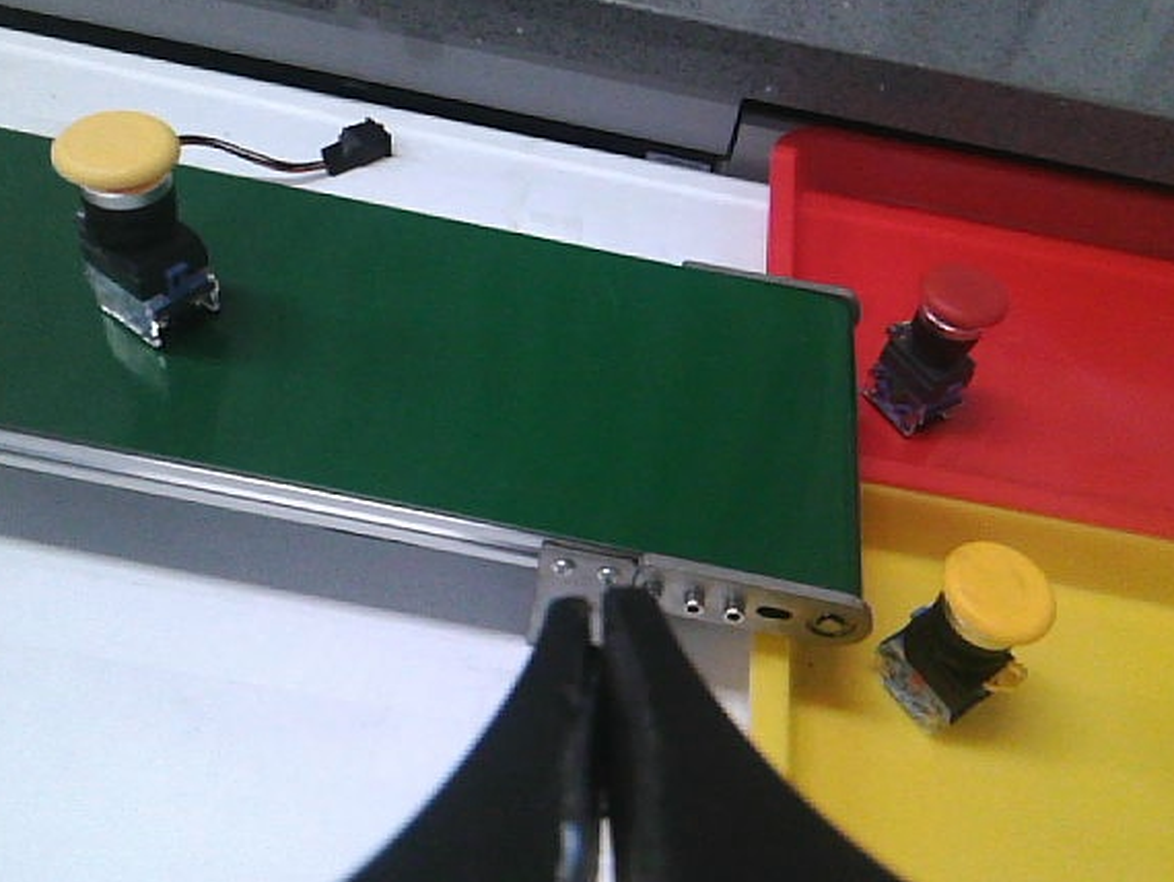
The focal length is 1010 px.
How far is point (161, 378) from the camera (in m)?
0.363
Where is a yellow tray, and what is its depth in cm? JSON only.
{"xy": [1096, 790], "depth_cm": 37.7}
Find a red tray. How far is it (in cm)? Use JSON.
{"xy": [1109, 415], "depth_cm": 50.6}
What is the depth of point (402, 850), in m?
0.068
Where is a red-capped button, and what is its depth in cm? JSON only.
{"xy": [962, 295], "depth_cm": 43.5}
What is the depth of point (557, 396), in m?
0.382
